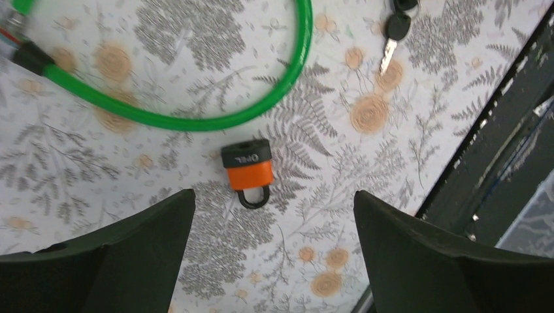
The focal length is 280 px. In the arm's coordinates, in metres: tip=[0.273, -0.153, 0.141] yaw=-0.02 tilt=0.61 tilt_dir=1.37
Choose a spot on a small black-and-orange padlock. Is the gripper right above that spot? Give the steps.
Small black-and-orange padlock: at (245, 156)
Where the gripper would land: (260, 146)
Gap right in the image ≈ -0.015 m
Gap up in the image ≈ -0.007 m
Image right, in the arm's axes = (cos(yaw), sin(yaw)) = (cos(-0.02), sin(-0.02)) = (1.000, -0.020)
Image up, in the arm's axes = (-sin(yaw), cos(yaw)) = (0.020, 1.000)
Move = gap right * image right + gap up * image up = -0.015 * (1.000, -0.020) + (-0.007) * (0.020, 1.000) = (-0.015, -0.007) m
Goal = tip + move = (0.273, -0.153) + (-0.015, -0.007) = (0.258, -0.160) m
Distance to move = sqrt((-0.015)^2 + (-0.007)^2) = 0.017 m
Lined up (within 0.02 m)? 0.017 < 0.02, so yes
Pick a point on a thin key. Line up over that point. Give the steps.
Thin key: at (398, 21)
Where the gripper would land: (260, 146)
Gap right in the image ≈ 0.125 m
Gap up in the image ≈ 0.111 m
Image right, in the arm's axes = (cos(yaw), sin(yaw)) = (cos(-0.02), sin(-0.02)) = (1.000, -0.020)
Image up, in the arm's axes = (-sin(yaw), cos(yaw)) = (0.020, 1.000)
Move = gap right * image right + gap up * image up = 0.125 * (1.000, -0.020) + 0.111 * (0.020, 1.000) = (0.127, 0.108) m
Goal = tip + move = (0.273, -0.153) + (0.127, 0.108) = (0.400, -0.045) m
Distance to move = sqrt(0.127^2 + 0.108^2) = 0.167 m
Lined up already (within 0.02 m)? 0.167 >= 0.02, so no
